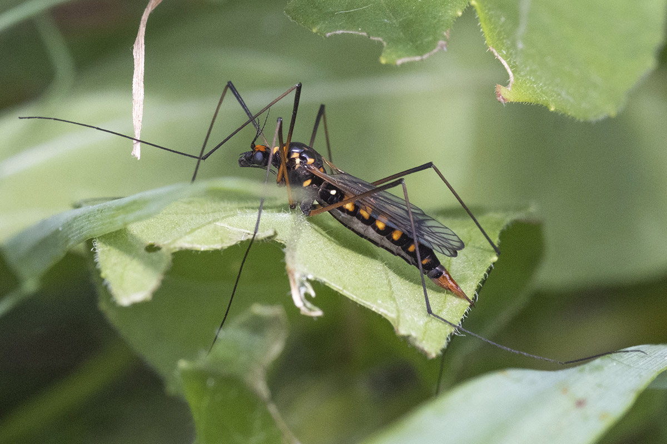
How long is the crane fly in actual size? 42 millimeters
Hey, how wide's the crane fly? 15 millimeters
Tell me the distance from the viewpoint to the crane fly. 51 millimeters
